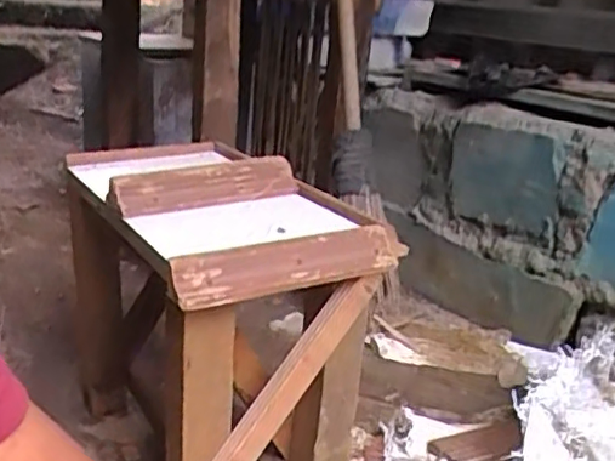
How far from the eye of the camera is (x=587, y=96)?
1.11 meters

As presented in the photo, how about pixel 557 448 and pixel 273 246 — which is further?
pixel 557 448

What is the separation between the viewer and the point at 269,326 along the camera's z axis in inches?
44.27

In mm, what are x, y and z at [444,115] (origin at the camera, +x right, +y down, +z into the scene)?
(242, -202, 1265)

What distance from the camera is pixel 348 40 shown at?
1146mm

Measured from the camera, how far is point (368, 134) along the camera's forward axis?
1218 mm

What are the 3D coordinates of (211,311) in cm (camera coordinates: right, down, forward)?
(-6.9, 5.8, 51.1)

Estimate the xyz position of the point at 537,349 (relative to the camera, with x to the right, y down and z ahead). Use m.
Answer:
(0.341, 0.177, 1.063)

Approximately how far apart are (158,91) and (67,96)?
1117 mm

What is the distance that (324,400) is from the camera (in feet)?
2.09

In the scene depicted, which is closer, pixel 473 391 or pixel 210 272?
pixel 210 272

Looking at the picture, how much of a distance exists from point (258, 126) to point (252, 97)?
0.240 feet

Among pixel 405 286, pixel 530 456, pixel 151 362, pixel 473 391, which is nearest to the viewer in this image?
pixel 530 456

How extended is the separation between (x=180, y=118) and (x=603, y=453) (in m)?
1.05

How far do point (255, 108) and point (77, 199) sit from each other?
881 millimetres

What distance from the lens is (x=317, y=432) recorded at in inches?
25.68

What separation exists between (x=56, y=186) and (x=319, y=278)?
1455mm

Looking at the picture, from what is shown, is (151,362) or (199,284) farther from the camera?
(151,362)

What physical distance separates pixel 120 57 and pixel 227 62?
387 millimetres

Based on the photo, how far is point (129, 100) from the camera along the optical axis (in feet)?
4.49

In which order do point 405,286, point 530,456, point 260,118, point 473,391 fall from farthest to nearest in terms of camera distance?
point 260,118, point 405,286, point 473,391, point 530,456

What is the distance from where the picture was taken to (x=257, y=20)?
1.51 meters

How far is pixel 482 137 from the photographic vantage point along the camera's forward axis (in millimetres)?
1138
